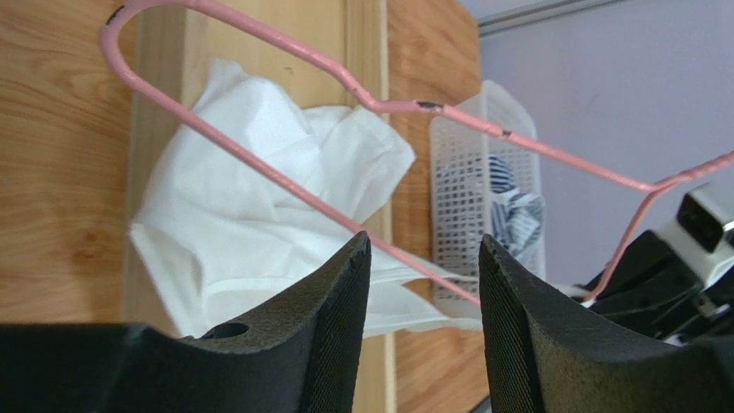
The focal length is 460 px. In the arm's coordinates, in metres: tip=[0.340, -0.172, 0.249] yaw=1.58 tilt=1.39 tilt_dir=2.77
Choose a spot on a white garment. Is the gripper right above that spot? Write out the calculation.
White garment: pixel (231, 238)
Where the gripper would land: (39, 266)
Offset right in the image ≈ 0.072 m
Offset up in the image ≈ 0.022 m
Image right, in the arm's axes = (cos(yaw), sin(yaw)) = (cos(1.58), sin(1.58)) = (-0.009, 1.000)
Image up, in the arm's axes = (-sin(yaw), cos(yaw)) = (-1.000, -0.009)
Move = offset right · image right + offset up · image up = 0.072 · (-0.009, 1.000) + 0.022 · (-1.000, -0.009) = (-0.023, 0.072) m
New position = tip + move = (0.340, -0.172) + (-0.023, 0.072) = (0.317, -0.100) m
Length of the move = √((-0.023)² + 0.072²) = 0.076 m
Lined up (within 0.02 m)? 0.076 ≥ 0.02, so no
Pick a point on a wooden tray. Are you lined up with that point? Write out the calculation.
Wooden tray: pixel (316, 0)
Where the gripper would land: (39, 266)
Offset right in the image ≈ 0.181 m
Offset up in the image ≈ 0.290 m
Image right, in the arm's axes = (cos(yaw), sin(yaw)) = (cos(1.58), sin(1.58)) = (-0.009, 1.000)
Image up, in the arm's axes = (-sin(yaw), cos(yaw)) = (-1.000, -0.009)
Move = offset right · image right + offset up · image up = 0.181 · (-0.009, 1.000) + 0.290 · (-1.000, -0.009) = (-0.292, 0.178) m
New position = tip + move = (0.340, -0.172) + (-0.292, 0.178) = (0.048, 0.006) m
Length of the move = √((-0.292)² + 0.178²) = 0.342 m
Lined up (within 0.02 m)? 0.342 ≥ 0.02, so no
